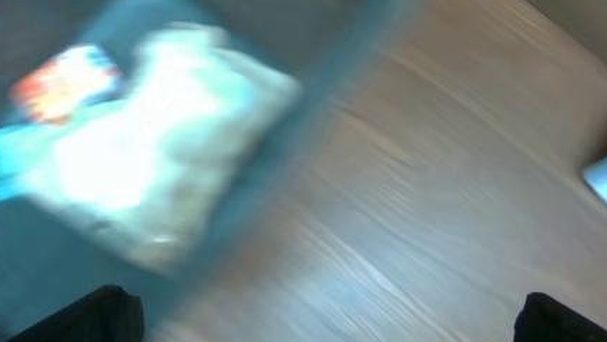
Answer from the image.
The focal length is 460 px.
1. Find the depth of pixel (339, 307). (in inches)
19.1 in
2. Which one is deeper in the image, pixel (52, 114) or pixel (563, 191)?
Pixel (563, 191)
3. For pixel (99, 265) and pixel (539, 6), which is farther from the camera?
Pixel (539, 6)
